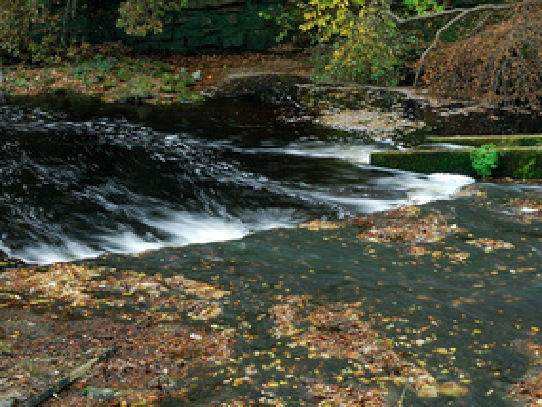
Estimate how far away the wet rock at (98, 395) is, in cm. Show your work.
Edge pixels: (82, 392), (117, 395)
Real size ≈ 22.8 cm
Apparent size = √((117 − 82)² + (395 − 392)²) = 35 px
Focal length ≈ 800 px
Depth = focal length × real size / apparent size = 800 × 22.8 / 35 = 521.1 cm
